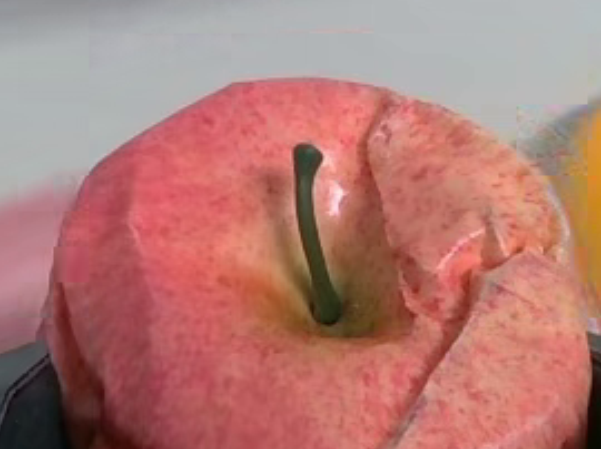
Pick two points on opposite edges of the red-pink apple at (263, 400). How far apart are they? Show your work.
Actual size ≈ 5.1 cm
Endpoints: (62, 387), (586, 422)
Apparent size = √((586 − 62)² + (422 − 387)²) = 525 px
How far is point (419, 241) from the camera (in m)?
0.091
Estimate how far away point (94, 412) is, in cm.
8.5
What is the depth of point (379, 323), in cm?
8.7
